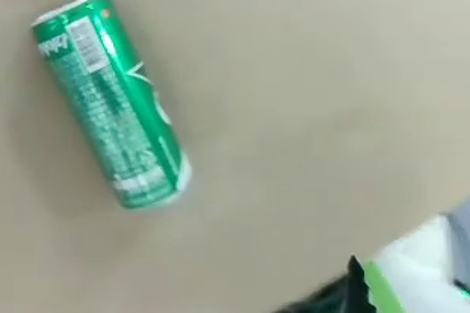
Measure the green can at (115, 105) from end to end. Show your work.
Real size: about 12.9 cm
Opposite edges: (65, 6), (166, 204)
Size in pixels = sqrt((166 - 65)^2 + (204 - 6)^2) = 222 px
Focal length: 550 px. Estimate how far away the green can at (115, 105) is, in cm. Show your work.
Depth = focal length * real size / size in pixels = 550 * 12.9 / 222 = 32.0 cm
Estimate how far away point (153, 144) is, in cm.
31.7
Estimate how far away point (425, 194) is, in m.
0.46
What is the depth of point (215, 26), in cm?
36.9
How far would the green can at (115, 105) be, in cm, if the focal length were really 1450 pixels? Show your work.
Depth = focal length * real size / size in pixels = 1450 * 12.9 / 222 = 84.3 cm
